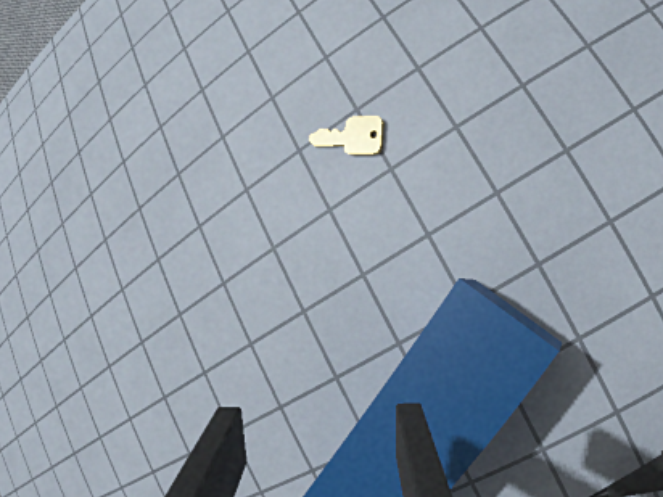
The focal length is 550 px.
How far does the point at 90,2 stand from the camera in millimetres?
365

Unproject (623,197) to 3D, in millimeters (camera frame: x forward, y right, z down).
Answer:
(204, 119, -22)

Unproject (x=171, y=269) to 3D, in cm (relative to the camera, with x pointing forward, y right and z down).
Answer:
(30.3, -9.1, 1.1)

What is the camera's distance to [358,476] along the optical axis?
21.1 cm

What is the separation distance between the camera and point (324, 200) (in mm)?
264

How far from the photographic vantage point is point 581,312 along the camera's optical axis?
208 mm

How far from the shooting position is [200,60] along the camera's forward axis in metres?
0.307

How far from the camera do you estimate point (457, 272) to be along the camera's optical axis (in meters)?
0.233

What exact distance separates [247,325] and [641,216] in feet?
0.637

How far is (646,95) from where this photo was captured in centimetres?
20.1

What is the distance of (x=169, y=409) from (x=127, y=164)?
150 mm

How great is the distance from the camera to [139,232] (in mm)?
317
